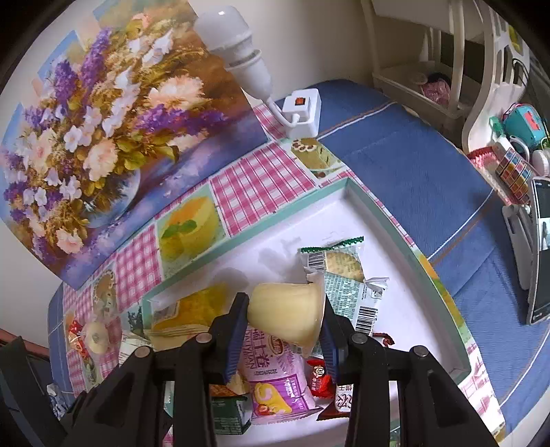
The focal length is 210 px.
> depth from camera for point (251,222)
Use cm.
26 centimeters
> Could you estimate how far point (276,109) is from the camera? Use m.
0.20 meters
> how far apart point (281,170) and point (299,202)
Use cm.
9 centimeters
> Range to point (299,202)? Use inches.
9 inches
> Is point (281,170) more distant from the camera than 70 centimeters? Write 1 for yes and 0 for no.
0
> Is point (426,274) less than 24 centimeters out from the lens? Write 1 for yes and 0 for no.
1
